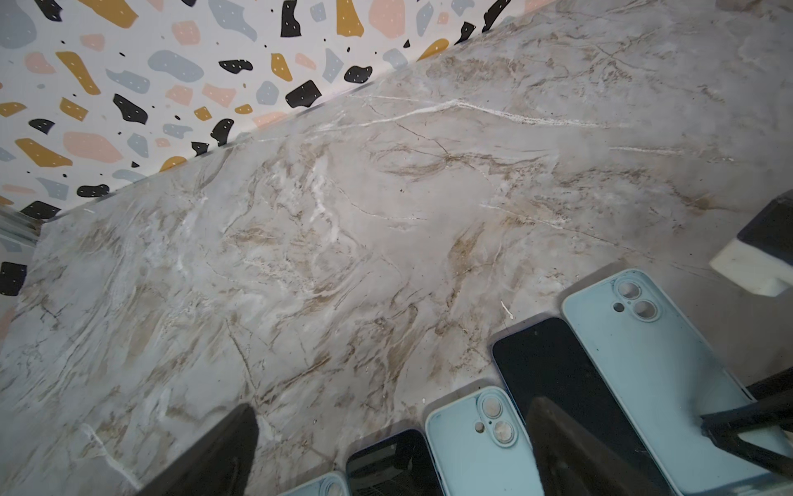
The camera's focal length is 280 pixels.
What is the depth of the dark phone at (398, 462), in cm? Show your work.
True size ≈ 7.1 cm
Opposite edges: (347, 462), (432, 462)
Apparent size = 432 - 347 = 85 px
Depth = focal length * true size / apparent size = 280 * 7.1 / 85 = 23.4 cm
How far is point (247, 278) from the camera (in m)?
0.34
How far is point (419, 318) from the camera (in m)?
0.28
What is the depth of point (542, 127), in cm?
34.9
